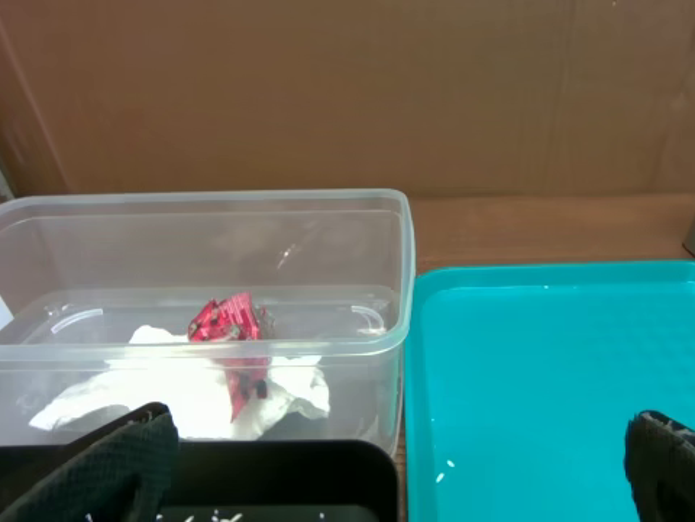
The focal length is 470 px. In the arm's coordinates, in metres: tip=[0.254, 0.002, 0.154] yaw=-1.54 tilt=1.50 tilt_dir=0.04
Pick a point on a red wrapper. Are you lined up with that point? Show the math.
Red wrapper: pixel (226, 321)
Spot straight below the gripper: below the picture
Offset right in the picture ≈ -0.121 m
Offset up in the picture ≈ 0.187 m
Picture right, in the arm's axes = (cos(yaw), sin(yaw)) = (cos(-1.54), sin(-1.54)) = (0.031, -1.000)
Picture up, in the arm's axes = (-sin(yaw), cos(yaw)) = (1.000, 0.031)
Move = offset right × picture right + offset up × picture up = -0.121 × (0.031, -1.000) + 0.187 × (1.000, 0.031) = (0.183, 0.127) m
New position = tip + move = (0.254, 0.002) + (0.183, 0.127) = (0.437, 0.129) m
Length of the move = √(0.183² + 0.127²) = 0.223 m
Lined up (within 0.02 m)? 0.223 ≥ 0.02, so no
